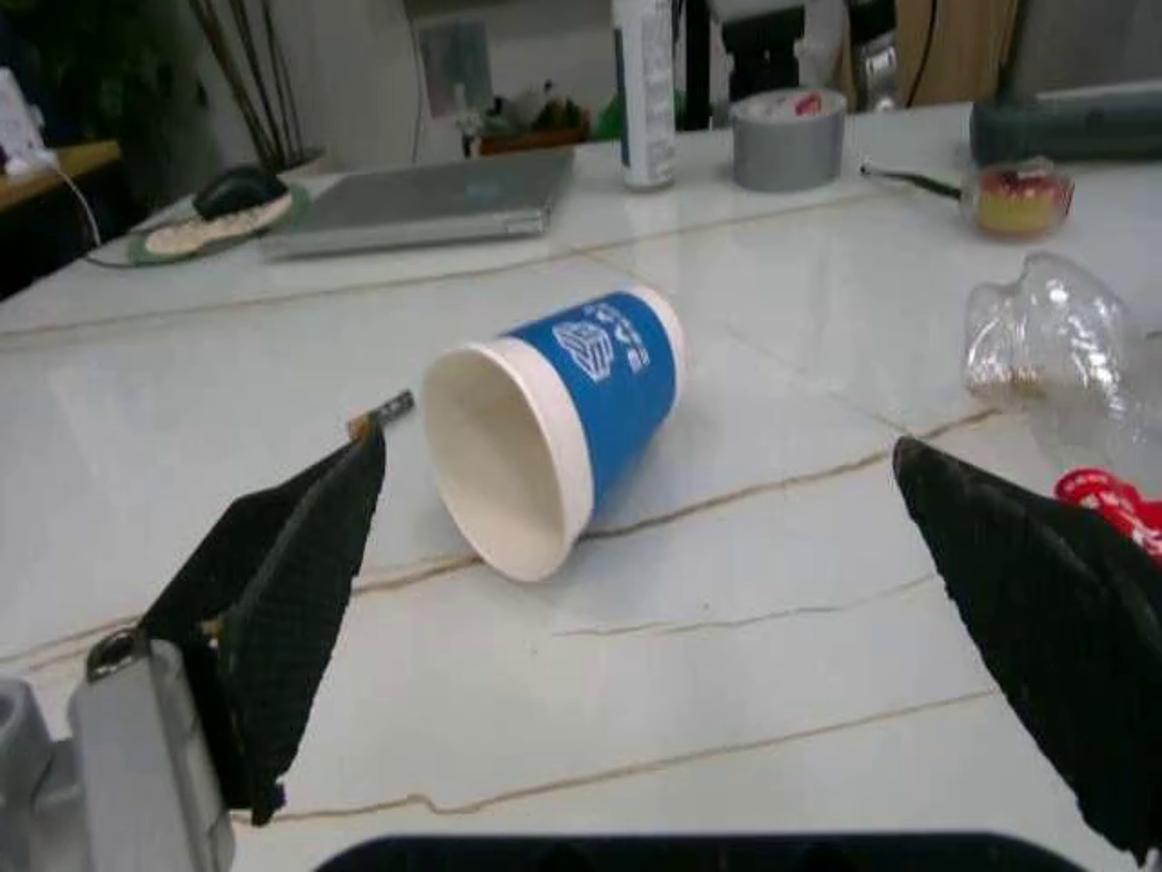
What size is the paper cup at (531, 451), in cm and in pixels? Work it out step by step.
True span: about 12.1 cm
Endpoints: (437, 486), (678, 399)
Span in pixels = sqrt((678 - 437)^2 + (486 - 399)^2) = 256 px
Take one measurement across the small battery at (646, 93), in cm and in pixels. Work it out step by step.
True span: about 4.9 cm
Endpoints: (619, 94), (672, 93)
Span in pixels = sqrt((672 - 619)^2 + (94 - 93)^2) = 53 px
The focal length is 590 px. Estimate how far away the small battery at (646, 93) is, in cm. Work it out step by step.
Depth = focal length * true span / span in pixels = 590 * 4.9 / 53 = 54.5 cm
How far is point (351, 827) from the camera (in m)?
0.198
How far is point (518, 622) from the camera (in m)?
0.247
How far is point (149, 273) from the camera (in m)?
0.636
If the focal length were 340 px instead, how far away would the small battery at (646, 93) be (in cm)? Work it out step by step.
Depth = focal length * true span / span in pixels = 340 * 4.9 / 53 = 31.4 cm
